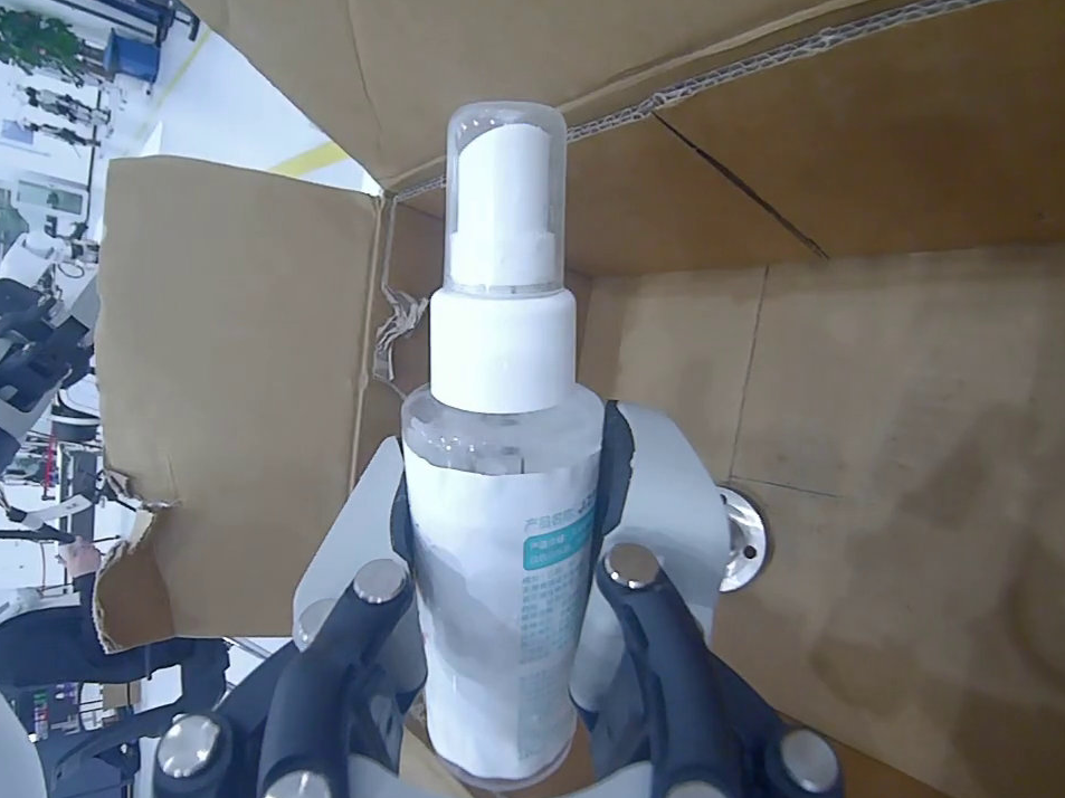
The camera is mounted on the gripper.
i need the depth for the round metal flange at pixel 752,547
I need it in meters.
0.263 m
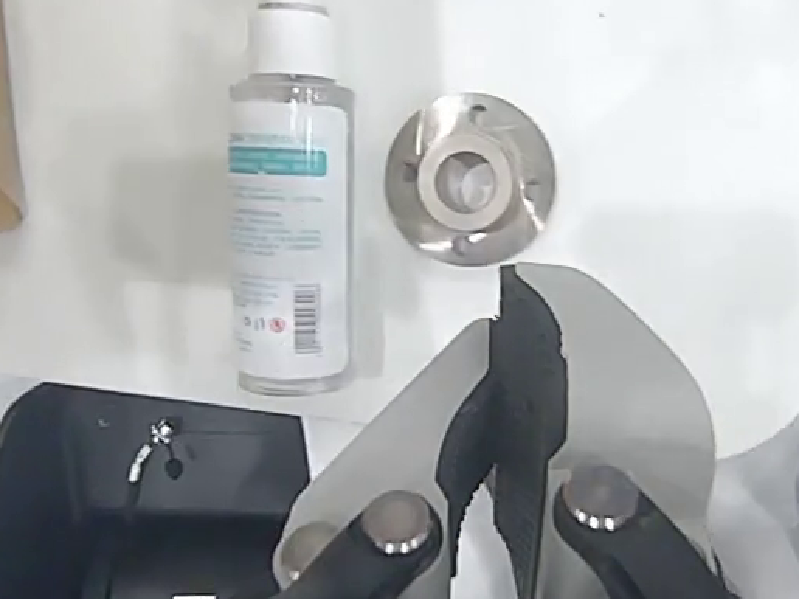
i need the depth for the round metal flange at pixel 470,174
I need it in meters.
0.240 m
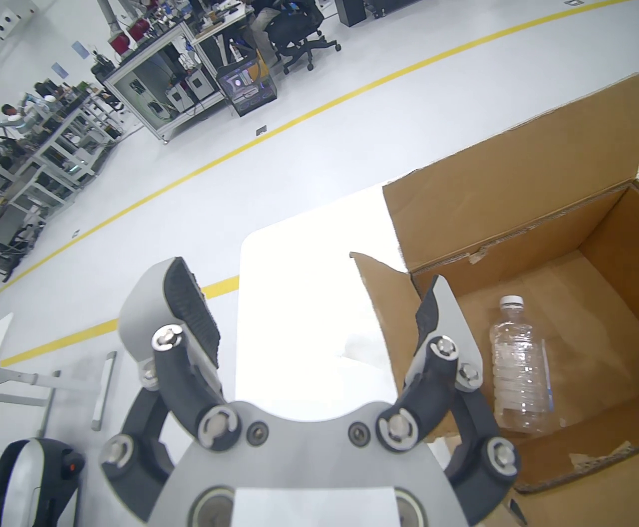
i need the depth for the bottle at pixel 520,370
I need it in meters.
0.307 m
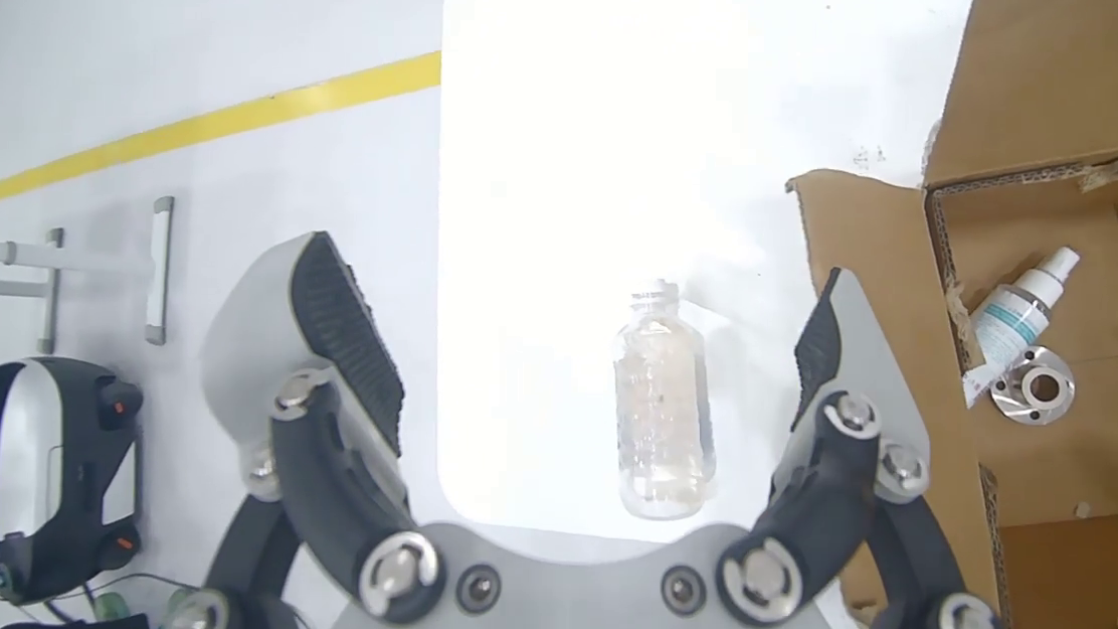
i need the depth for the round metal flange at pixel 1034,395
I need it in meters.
0.320 m
